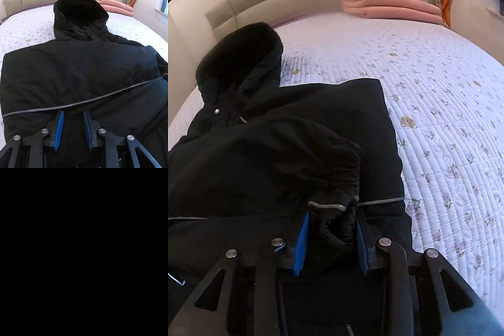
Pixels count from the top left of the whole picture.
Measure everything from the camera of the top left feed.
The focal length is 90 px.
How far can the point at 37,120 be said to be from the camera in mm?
102

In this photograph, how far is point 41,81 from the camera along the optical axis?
0.407 feet

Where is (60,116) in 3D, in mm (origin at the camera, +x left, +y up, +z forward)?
(25, -35, 96)

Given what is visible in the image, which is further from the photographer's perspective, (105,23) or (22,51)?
(105,23)

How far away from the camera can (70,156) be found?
8.8 cm

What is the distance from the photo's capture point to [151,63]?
0.18 meters

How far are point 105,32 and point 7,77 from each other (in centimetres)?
30.0

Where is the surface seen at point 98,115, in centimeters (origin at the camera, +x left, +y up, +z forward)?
(-2.0, -4.3, 12.1)

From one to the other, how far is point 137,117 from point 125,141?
79 millimetres

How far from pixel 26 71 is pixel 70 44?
9.1cm

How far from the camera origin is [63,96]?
120 millimetres

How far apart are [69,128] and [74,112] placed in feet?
0.07

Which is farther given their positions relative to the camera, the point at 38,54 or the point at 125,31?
the point at 125,31

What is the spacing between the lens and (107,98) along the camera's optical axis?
13.2 cm

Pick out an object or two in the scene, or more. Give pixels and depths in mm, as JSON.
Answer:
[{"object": "black hooded jacket", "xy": [76, 70], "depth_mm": 138}]

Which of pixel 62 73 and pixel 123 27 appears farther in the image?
pixel 123 27

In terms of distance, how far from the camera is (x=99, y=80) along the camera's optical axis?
137 millimetres

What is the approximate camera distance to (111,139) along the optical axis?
0.06 m
